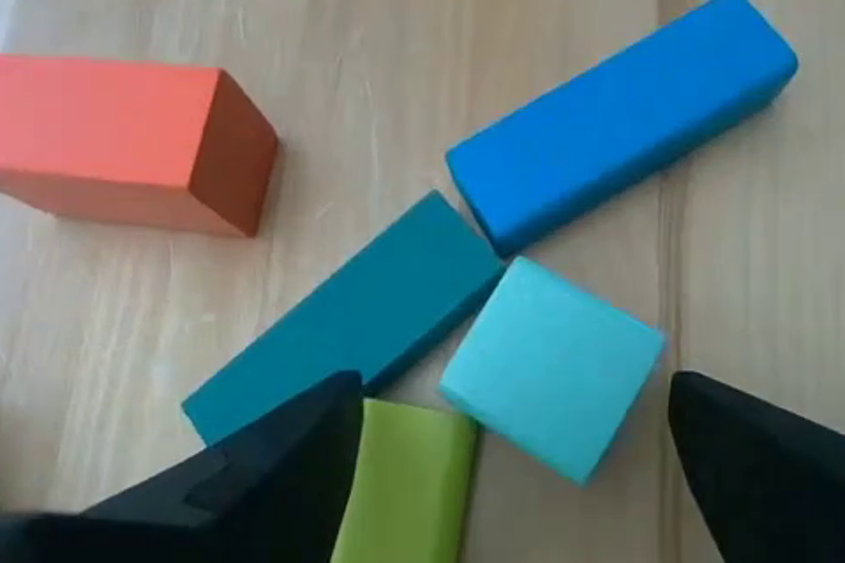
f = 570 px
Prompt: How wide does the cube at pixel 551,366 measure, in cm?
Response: 3.0

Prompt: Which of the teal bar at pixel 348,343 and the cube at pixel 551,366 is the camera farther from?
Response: teal bar

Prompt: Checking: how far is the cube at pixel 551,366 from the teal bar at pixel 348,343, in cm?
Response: 4.5

